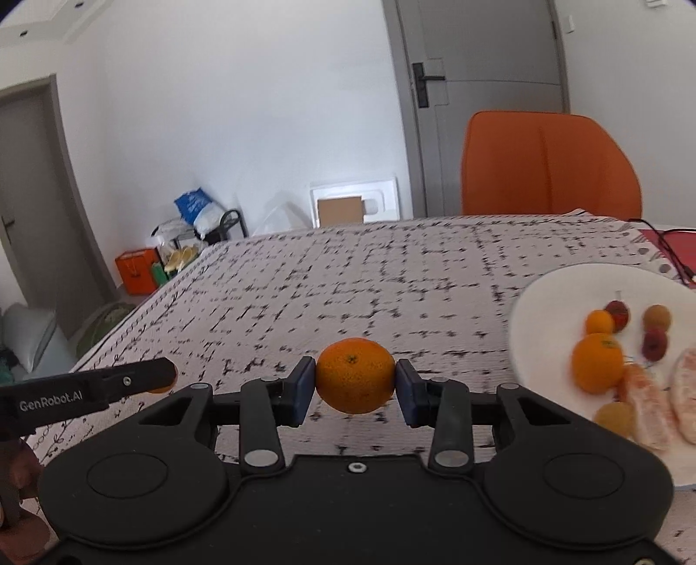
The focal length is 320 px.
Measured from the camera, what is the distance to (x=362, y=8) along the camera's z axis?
1144mm

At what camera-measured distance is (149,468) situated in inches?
1.77

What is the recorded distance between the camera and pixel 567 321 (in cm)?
20.5

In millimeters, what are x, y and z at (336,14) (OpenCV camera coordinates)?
(-109, -1351, 1176)

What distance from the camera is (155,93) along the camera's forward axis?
1.483 meters

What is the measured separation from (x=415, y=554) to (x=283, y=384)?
7.6 centimetres

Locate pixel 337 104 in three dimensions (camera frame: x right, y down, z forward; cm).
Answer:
(-10.6, -91.6, 144.5)

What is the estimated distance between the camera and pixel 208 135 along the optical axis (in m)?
1.616

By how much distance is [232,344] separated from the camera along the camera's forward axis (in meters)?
0.270

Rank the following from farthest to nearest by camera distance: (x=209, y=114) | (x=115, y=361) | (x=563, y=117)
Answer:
(x=209, y=114)
(x=563, y=117)
(x=115, y=361)

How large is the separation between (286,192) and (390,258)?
1525 mm

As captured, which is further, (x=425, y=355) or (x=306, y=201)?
(x=306, y=201)

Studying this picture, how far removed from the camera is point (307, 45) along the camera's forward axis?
4.235ft

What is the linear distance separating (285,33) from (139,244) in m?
1.843

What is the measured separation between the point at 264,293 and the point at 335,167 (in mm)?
1426

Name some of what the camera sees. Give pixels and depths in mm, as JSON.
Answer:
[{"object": "white plate", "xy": [548, 296], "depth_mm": 211}, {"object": "orange chair", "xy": [548, 165], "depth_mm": 613}]

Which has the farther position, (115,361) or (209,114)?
(209,114)

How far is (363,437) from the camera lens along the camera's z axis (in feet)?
0.581
